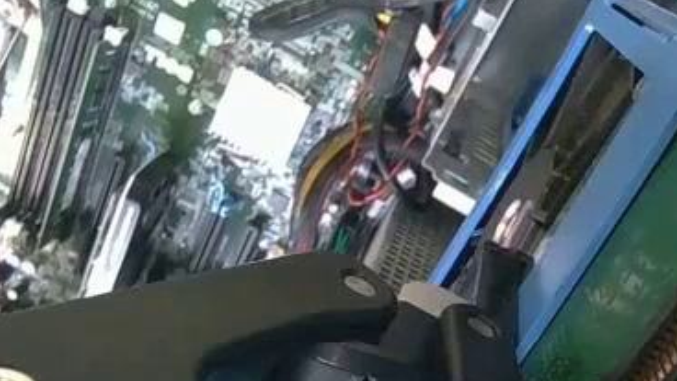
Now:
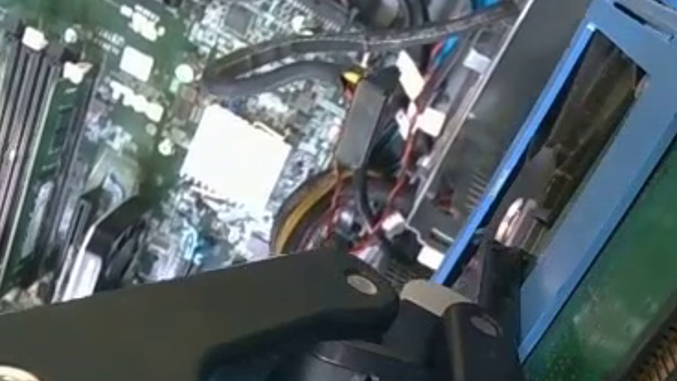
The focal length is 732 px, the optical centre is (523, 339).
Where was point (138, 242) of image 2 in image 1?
[169, 195]
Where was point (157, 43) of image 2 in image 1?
[188, 9]
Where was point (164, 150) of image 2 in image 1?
[193, 109]
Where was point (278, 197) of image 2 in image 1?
[298, 155]
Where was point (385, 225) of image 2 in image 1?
[399, 177]
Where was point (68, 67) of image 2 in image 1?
[109, 30]
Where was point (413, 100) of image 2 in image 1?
[425, 59]
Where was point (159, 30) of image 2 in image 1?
out of view
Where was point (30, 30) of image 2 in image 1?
out of view
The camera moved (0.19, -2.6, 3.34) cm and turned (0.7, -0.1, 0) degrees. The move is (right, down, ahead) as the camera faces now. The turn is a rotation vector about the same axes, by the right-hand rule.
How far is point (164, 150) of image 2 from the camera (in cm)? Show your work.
Match in image 1: (193, 109)
Lens distortion: small
With the camera's turn undone = (193, 109) rotated by (-0.7, 0.1, 0) degrees = (196, 119)
Disparity in x = 196 - 164 = 32 px
Pixels from centre = 196 - 523 = -327 px
Depth = (focal length * move right - pixels from centre * move ahead) / disparity = (732 * 0.19 - (-327) * 3.34) / 32 = (139.08 - (-1092.18)) / 32 = 1231.26 / 32 = 38.5 cm
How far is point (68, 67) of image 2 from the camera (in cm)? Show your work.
Match in image 1: (109, 30)
Lens distortion: small
With the camera's turn undone = (109, 30) rotated by (-0.7, 0.1, 0) degrees = (113, 41)
Disparity in x = 113 - 68 = 45 px
Pixels from centre = 113 - 523 = -410 px
Depth = (focal length * move right - pixels from centre * move ahead) / disparity = (732 * 0.19 - (-410) * 3.34) / 45 = (139.08 - (-1369.4)) / 45 = 1508.48 / 45 = 33.5 cm
